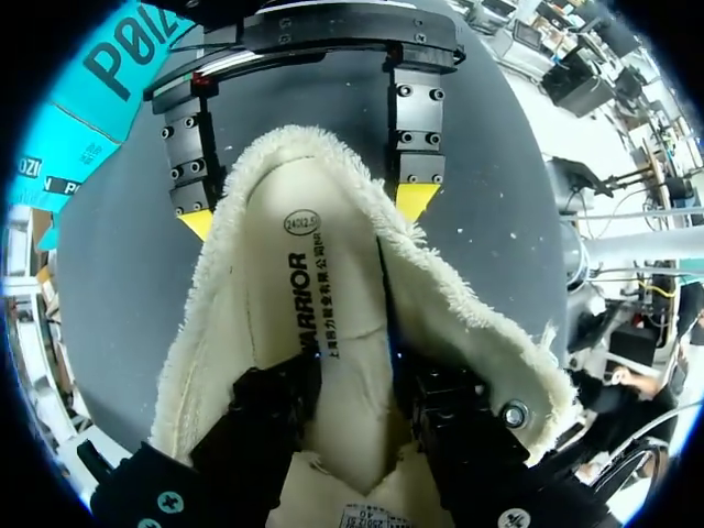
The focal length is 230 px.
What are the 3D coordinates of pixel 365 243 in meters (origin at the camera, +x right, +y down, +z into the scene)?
(0.003, -0.011, 0.101)

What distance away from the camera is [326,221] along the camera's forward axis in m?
0.102

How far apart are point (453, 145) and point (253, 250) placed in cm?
14.2

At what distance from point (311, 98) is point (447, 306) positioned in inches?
6.06

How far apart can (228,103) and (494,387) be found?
226mm

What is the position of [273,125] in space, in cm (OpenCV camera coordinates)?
(-5.5, -9.4, 12.4)

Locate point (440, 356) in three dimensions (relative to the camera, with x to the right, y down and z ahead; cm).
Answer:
(3.3, 3.4, 8.4)

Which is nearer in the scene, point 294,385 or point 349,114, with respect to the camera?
point 294,385

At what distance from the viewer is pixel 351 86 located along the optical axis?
5.09 inches

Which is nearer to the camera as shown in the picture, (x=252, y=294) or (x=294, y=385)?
(x=294, y=385)

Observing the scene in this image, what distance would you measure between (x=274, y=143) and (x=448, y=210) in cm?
10.5

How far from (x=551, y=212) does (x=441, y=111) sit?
0.150 meters

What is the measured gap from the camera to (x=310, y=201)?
0.332ft

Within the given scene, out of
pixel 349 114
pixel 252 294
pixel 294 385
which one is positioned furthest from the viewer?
pixel 349 114

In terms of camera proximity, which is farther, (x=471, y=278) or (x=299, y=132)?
(x=471, y=278)

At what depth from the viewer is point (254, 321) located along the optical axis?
0.098 metres

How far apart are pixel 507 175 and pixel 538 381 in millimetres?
152

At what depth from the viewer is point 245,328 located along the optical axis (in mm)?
92

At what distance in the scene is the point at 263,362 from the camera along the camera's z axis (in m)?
0.098

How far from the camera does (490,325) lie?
2.42 inches

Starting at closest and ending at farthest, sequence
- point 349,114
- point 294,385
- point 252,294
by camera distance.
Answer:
point 294,385, point 252,294, point 349,114

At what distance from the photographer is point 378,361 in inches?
3.97

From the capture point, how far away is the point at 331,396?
0.097 metres
